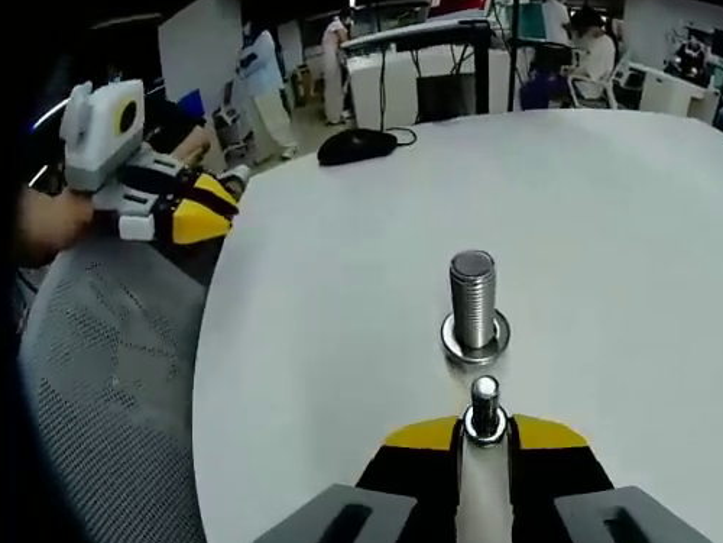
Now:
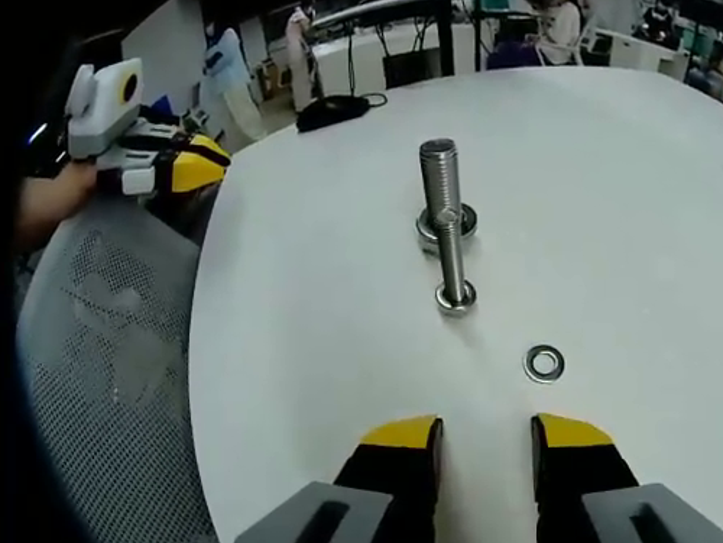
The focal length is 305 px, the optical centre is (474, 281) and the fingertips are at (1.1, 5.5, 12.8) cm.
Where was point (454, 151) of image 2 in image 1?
[492, 274]
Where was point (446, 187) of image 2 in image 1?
[479, 308]
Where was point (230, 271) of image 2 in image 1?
[239, 308]
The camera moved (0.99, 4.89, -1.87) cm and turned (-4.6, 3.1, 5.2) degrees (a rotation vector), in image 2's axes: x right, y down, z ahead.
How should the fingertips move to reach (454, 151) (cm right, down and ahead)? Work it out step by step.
Match in image 1: (492, 274)
Lens distortion: too large to triangulate
Estimated depth ≈ 13.8 cm
Right of the camera ≈ -1.0 cm
Down from the camera ≈ -6.3 cm
From the fingertips = (right, down, depth) − fingertips = (-1.0, -6.3, 13.8) − (1.1, 5.5, 12.8) = (-2.1, -11.8, 1.0) cm
Between the fingers? no
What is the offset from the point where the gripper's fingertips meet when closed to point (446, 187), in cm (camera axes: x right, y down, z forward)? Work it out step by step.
Match in image 1: (479, 308)
Lens distortion: small
Corrected for the turn = (479, 308) rotated by (4.6, -3.1, -5.2) degrees = (464, 284)
Disparity in y = 284 − 187 = 97 px
Pixels from centre = 284 − 281 = 3 px
Depth = (focal length × move down − pixels from centre × move ahead) ÷ disparity = (305 × 4.89 − 3 × (-1.87)) ÷ 97 = (1491.45 − (-5.61)) ÷ 97 = 1497.06 ÷ 97 = 15.4 cm
Right of the camera ≈ -1.5 cm
Down from the camera ≈ -5.0 cm
From the fingertips = (right, down, depth) − fingertips = (-1.5, -5.0, 15.4) − (1.1, 5.5, 12.8) = (-2.6, -10.5, 2.6) cm
Between the fingers? no
